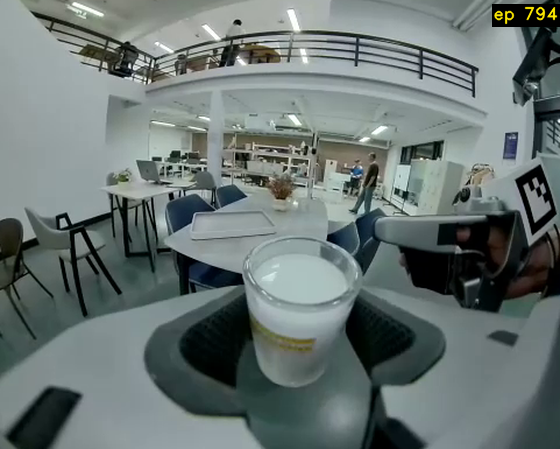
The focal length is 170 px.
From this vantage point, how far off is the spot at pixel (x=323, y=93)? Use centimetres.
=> Estimated at 261 cm.
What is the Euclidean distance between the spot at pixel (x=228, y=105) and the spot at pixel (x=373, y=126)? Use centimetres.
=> That's roughly 429 cm.
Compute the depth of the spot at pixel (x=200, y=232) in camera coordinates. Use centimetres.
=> 71 cm or so.
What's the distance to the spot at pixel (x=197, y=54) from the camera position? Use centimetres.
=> The spot at pixel (x=197, y=54) sits about 291 cm away.
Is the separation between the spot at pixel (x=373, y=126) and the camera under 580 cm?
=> Yes.
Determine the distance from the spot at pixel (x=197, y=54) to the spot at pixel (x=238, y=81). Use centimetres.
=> 179 cm
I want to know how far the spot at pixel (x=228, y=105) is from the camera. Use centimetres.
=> Looks like 446 cm.
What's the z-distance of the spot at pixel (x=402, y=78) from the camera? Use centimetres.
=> About 193 cm.
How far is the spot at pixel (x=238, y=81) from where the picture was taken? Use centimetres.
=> 271 cm, roughly.
